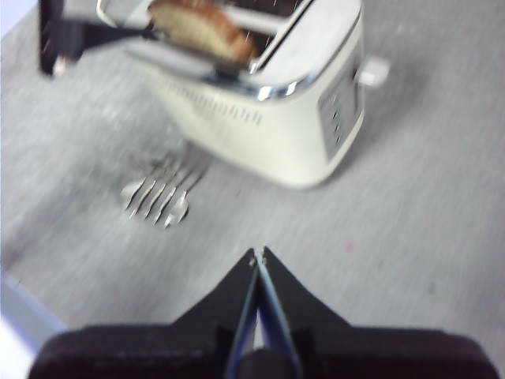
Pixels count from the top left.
How far forward must the end effector still travel before its fingertips draw even with the bread at (195,24)? Give it in cm. 24.9
Vertical misalignment, gripper frame, to the bread at (195,24): how much and which way? Give it in cm. Positive means up. 9.3
